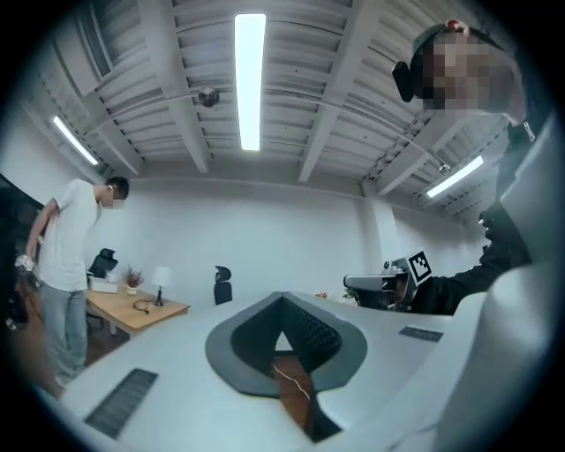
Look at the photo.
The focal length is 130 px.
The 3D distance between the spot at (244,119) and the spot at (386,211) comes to 4.31 meters.
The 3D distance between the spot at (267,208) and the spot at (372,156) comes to 3.19 meters.
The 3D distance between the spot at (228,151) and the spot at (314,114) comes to 2.33 meters.
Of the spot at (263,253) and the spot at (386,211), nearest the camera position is the spot at (263,253).
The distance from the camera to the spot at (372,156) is 3.03 meters.
